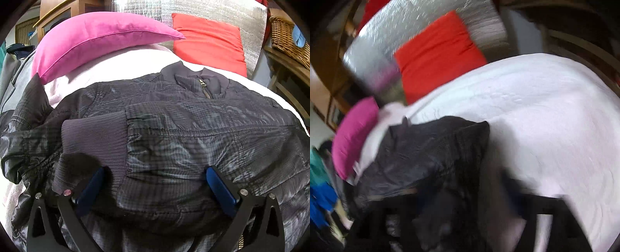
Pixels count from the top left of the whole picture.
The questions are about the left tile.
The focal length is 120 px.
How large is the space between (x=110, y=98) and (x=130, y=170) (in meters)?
0.111

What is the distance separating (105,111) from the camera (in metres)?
0.135

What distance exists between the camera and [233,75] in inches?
12.02

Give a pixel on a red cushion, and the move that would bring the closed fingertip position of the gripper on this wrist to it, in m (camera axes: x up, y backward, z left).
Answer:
(209, 40), offset (0.431, -0.229, -0.234)

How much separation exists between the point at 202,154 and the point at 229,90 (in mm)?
168

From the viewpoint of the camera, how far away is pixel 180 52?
38.7 centimetres

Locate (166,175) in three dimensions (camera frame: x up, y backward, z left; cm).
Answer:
(-3.3, -9.0, -0.9)

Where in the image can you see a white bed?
(120,66)

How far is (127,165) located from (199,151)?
62mm

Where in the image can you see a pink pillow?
[92, 37]

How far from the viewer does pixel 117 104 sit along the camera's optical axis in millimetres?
145

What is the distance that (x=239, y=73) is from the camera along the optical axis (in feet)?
1.232

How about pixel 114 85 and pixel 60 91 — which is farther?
pixel 60 91

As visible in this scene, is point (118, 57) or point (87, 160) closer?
point (87, 160)

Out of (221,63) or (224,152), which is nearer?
(224,152)

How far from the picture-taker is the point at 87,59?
18.9 centimetres

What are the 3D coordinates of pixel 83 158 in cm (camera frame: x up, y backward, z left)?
(-2.3, -9.1, 6.4)

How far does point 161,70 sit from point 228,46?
17.15 inches

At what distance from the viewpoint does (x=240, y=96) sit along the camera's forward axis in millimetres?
172

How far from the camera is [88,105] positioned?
14.1 centimetres

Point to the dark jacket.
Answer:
(193, 135)
